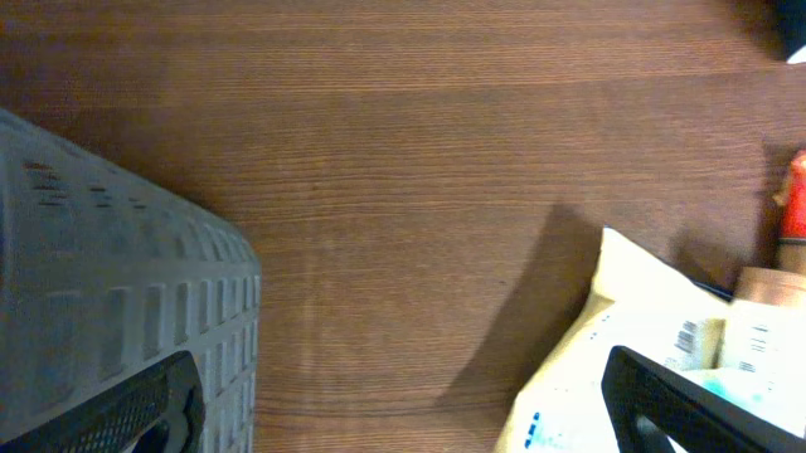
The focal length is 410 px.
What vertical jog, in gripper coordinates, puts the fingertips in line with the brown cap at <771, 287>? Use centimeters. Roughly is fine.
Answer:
down by 10 cm
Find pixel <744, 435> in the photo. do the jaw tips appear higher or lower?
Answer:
higher
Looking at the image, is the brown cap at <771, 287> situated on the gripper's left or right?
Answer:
right
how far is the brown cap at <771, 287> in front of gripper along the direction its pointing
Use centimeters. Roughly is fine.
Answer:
about 17 cm
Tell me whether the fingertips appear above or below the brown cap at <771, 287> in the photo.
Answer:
below
